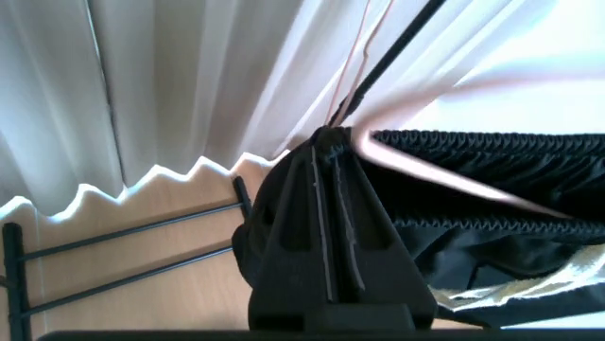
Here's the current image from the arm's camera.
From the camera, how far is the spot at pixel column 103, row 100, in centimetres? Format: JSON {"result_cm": 73.2}
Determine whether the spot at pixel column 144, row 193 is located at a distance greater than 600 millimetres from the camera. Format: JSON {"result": true}
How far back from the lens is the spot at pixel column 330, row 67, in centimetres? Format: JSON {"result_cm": 90.9}
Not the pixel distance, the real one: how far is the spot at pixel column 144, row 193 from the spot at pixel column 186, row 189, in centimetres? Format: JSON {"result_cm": 16.1}
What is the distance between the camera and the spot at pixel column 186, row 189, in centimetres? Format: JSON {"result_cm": 128.6}
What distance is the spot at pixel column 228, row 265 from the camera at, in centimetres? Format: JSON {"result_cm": 119.7}
